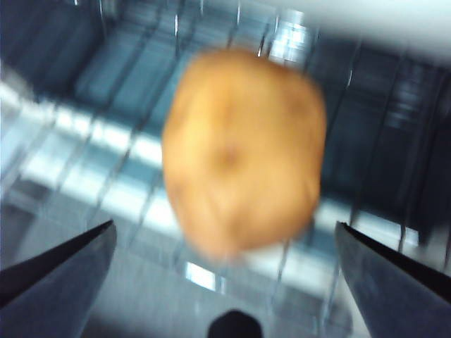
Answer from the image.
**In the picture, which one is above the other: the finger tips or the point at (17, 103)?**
the point at (17, 103)

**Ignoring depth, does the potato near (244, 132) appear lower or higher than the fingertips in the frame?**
higher

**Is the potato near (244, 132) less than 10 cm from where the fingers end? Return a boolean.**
true

